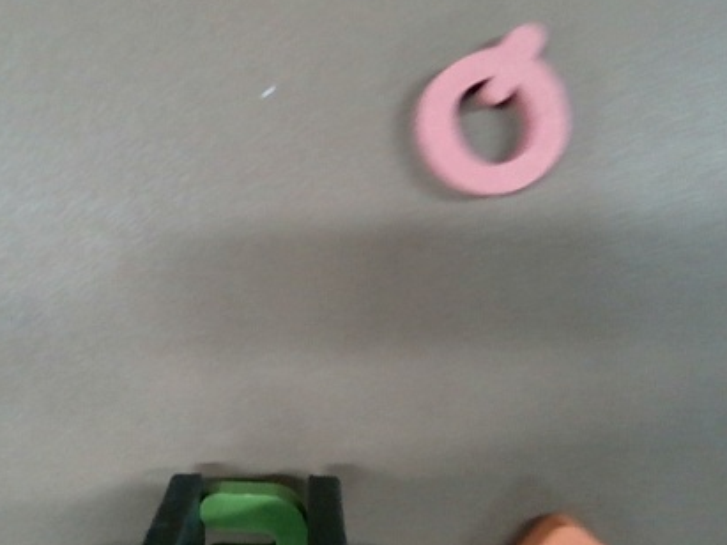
Question: What is the distance between the camera and the pink letter at x=490, y=121?
A) 164 mm
B) 81 mm
Answer: A

Question: is the point at x=282, y=391 further away than 300 mm from cam
A) Yes
B) No
Answer: B

Question: depth of the point at x=98, y=43
A) 155 mm
B) 327 mm
Answer: A

Question: So how far away from us is the bright green letter at x=285, y=531 in this picture?
A) 94 mm
B) 152 mm
Answer: B

Question: depth of the point at x=393, y=195
A) 163 mm
B) 315 mm
Answer: A

